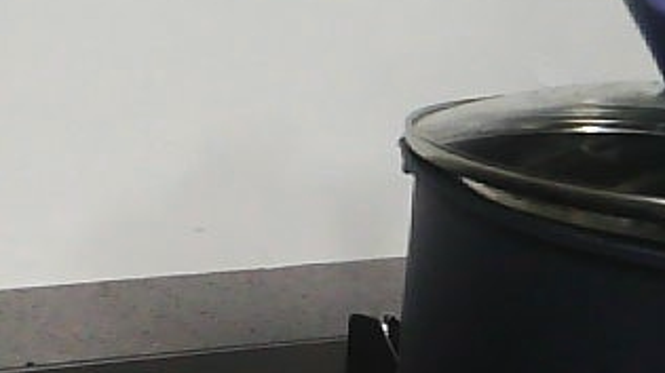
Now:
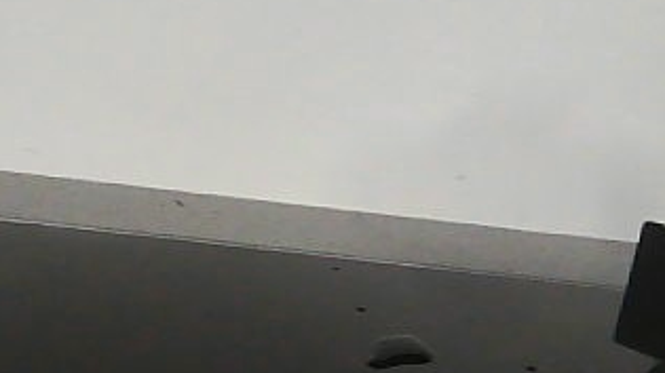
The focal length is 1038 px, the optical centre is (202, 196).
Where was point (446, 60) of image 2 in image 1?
[162, 121]
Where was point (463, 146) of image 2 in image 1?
[195, 201]
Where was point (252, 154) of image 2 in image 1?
out of view
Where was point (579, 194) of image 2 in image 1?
[313, 226]
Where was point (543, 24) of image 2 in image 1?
[250, 72]
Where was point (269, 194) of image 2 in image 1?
[8, 283]
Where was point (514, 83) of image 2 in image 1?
[232, 132]
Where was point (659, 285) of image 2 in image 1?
out of view
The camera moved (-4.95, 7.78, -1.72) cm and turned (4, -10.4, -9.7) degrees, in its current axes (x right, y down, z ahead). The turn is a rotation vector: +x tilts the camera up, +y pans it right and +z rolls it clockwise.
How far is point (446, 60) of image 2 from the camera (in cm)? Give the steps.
Match in image 1: (162, 121)
Lens distortion: small
Without the rotation = (162, 121) rotated by (-4, 10.4, 9.7) degrees = (358, 203)
Parallax in y = 203 - 60 = 143 px
Pixels from centre = 203 - 196 = 7 px
Depth = (focal length * move down - pixels from centre * move ahead) / parallax = (1038 * 7.78 - 7 * (-1.72)) / 143 = (8075.64 - (-12.04)) / 143 = 8087.68 / 143 = 56.6 cm
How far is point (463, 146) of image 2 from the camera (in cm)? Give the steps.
Match in image 1: (195, 201)
Lens distortion: small
Without the rotation = (195, 201) rotated by (-4, 10.4, 9.7) degrees = (378, 289)
Parallax in y = 289 - 146 = 143 px
Pixels from centre = 289 - 196 = 93 px
Depth = (focal length * move down - pixels from centre * move ahead) / parallax = (1038 * 7.78 - 93 * (-1.72)) / 143 = (8075.64 - (-159.96)) / 143 = 8235.6 / 143 = 57.6 cm
